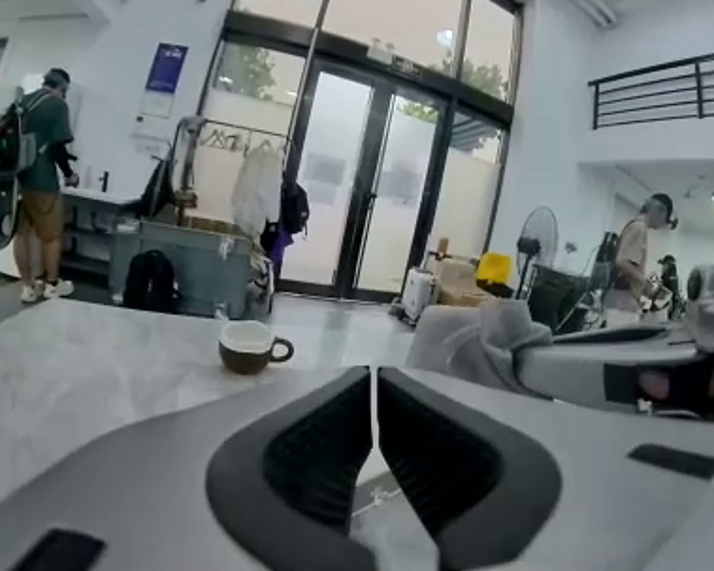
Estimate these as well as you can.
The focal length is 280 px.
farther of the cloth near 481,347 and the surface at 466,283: The surface at 466,283
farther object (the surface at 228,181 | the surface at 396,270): The surface at 396,270
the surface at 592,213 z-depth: 3.39m
